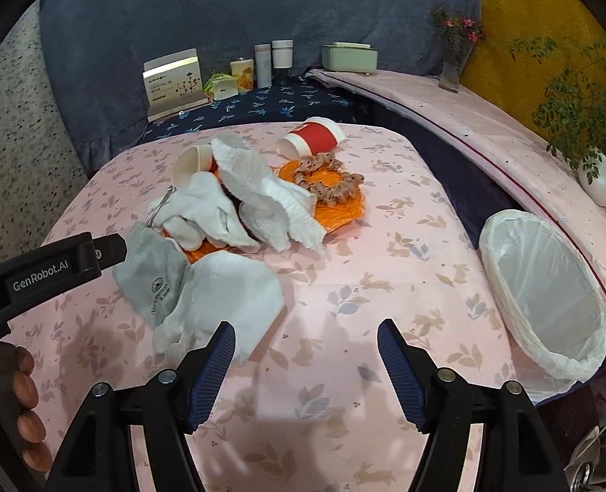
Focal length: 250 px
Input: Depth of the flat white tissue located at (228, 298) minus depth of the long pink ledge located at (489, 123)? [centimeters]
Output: -34.8
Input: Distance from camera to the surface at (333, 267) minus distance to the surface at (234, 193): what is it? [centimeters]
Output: 4.0
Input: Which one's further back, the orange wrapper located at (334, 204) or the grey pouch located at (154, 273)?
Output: orange wrapper
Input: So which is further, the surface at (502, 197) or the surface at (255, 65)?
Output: surface at (255, 65)
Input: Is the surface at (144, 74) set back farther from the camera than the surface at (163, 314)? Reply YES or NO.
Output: YES
